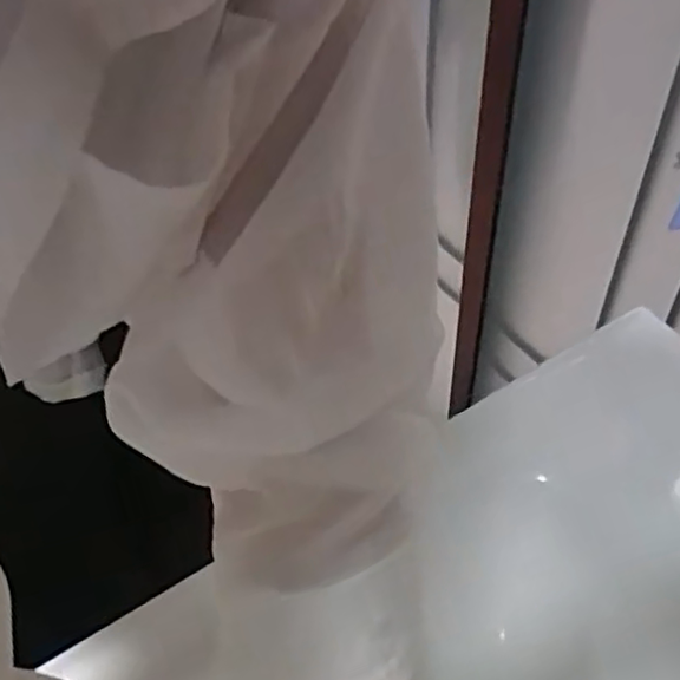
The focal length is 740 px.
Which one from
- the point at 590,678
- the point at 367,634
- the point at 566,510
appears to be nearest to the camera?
the point at 367,634

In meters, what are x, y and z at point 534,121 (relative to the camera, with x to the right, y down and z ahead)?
(0.199, -0.215, 0.756)

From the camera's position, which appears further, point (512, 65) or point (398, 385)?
point (512, 65)

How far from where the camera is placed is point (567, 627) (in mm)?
558

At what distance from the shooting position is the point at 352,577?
311mm

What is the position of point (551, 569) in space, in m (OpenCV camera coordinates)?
(0.178, 0.193, 0.582)

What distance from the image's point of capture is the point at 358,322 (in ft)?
0.999

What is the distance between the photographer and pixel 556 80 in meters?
0.705

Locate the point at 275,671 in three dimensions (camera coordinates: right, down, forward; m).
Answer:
(-0.027, 0.145, 0.315)

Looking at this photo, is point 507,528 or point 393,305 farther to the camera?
point 507,528

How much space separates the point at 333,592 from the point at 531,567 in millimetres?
334

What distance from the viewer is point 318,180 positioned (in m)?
0.272

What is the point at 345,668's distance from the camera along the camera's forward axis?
30.9cm

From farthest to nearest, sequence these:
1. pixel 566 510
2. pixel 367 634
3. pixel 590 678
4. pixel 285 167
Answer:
pixel 566 510
pixel 590 678
pixel 367 634
pixel 285 167

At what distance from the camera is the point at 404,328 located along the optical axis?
0.319 m

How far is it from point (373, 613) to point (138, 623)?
0.264m

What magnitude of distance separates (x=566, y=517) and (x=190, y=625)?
0.311 m

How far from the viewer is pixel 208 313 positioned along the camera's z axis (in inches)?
12.06

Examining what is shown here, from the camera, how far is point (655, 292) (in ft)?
2.239

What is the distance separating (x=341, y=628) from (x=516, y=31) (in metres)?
0.602

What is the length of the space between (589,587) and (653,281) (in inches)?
11.78

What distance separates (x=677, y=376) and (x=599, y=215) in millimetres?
199
